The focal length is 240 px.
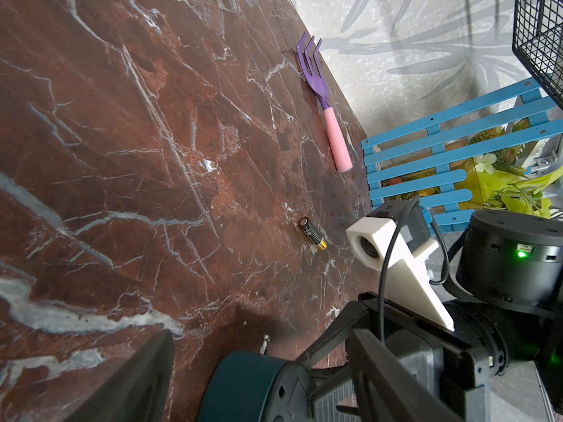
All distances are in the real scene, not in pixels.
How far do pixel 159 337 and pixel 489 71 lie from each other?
721 millimetres

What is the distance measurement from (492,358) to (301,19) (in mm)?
491

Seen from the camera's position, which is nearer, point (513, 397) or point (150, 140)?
point (150, 140)

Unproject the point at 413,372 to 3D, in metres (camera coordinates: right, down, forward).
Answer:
(0.080, 0.093, 0.154)

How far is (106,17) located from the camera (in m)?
0.142

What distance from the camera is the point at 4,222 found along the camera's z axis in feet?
0.299

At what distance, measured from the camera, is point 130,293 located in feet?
0.414

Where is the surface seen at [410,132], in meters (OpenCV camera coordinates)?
(0.270, -0.156, 0.528)

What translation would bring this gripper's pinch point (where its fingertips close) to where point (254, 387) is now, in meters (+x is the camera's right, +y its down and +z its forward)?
(-0.008, 0.047, 0.043)

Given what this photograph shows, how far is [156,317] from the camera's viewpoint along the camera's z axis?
13.5cm

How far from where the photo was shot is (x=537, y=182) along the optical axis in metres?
0.441

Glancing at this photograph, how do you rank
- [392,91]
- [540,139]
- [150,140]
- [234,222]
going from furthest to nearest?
[392,91], [540,139], [234,222], [150,140]

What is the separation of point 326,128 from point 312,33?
0.660 feet

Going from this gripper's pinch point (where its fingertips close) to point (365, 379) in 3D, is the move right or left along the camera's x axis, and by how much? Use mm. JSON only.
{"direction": "right", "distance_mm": 39}

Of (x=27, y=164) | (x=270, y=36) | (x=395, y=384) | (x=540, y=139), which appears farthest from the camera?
(x=540, y=139)

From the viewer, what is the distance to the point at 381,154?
556mm

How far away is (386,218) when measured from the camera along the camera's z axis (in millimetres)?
170

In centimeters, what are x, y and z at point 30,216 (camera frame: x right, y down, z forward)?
(-11.5, 0.3, 9.8)

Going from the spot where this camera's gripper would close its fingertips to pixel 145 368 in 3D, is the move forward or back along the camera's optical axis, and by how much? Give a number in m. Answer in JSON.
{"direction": "back", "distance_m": 0.022}

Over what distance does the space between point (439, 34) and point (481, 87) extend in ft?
0.579

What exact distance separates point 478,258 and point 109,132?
0.900ft

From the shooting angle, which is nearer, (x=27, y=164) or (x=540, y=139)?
(x=27, y=164)

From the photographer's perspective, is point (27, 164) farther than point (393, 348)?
No

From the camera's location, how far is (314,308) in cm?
28.3

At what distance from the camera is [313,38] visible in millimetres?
391

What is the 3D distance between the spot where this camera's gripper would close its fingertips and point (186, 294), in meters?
0.081

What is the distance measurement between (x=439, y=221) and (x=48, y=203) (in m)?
0.556
